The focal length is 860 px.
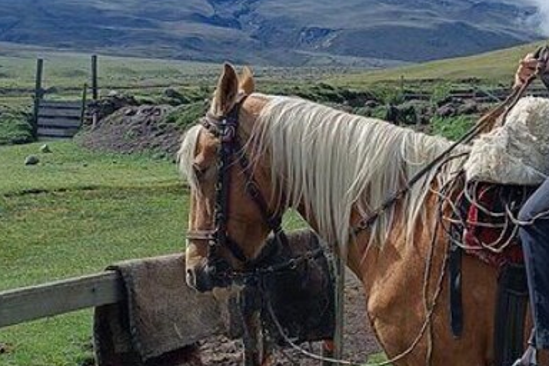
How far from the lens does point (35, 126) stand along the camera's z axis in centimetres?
3321

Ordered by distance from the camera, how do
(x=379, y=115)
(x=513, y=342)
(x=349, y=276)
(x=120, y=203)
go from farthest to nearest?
(x=379, y=115) → (x=120, y=203) → (x=349, y=276) → (x=513, y=342)

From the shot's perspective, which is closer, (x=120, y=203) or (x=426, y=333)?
(x=426, y=333)

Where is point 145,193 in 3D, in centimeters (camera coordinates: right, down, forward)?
(-266, 22, 1847)

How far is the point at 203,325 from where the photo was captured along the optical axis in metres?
6.08

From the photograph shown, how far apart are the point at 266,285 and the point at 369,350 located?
3068mm

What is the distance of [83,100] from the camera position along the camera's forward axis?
1309 inches

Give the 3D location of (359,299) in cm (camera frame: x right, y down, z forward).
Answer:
(100, 137, 1006)

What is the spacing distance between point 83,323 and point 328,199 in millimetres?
5458

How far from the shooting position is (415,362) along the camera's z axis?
4.06m

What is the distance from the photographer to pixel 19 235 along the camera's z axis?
14.6 meters

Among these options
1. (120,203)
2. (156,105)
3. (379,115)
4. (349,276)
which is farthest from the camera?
(156,105)

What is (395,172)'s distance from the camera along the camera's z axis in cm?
437

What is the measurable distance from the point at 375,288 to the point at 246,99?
4.17ft

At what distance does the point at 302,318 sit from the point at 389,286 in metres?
2.38

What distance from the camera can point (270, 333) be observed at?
5980mm

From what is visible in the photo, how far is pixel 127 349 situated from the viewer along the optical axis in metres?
5.89

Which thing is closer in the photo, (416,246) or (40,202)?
(416,246)

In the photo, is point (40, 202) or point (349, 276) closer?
point (349, 276)

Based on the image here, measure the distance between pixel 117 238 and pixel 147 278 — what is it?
332 inches

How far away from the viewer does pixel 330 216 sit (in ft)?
14.9

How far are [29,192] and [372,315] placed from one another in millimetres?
15049

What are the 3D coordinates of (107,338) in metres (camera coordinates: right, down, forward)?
(-1.08, 1.02, 5.89)
